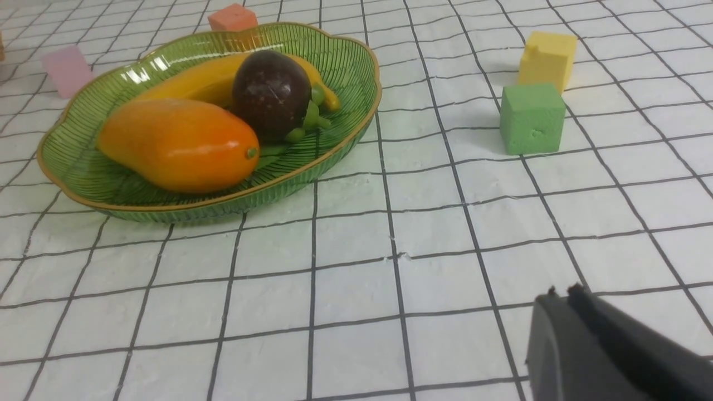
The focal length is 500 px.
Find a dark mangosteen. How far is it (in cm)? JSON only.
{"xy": [270, 94], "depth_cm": 34.9}
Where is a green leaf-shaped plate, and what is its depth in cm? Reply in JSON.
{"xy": [72, 167], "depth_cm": 36.2}
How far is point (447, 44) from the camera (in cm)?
47.5
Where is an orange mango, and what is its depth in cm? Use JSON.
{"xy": [179, 143], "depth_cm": 30.5}
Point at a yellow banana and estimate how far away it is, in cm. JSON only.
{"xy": [190, 82], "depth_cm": 38.8}
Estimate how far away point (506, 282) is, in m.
0.267
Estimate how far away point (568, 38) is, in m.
0.386
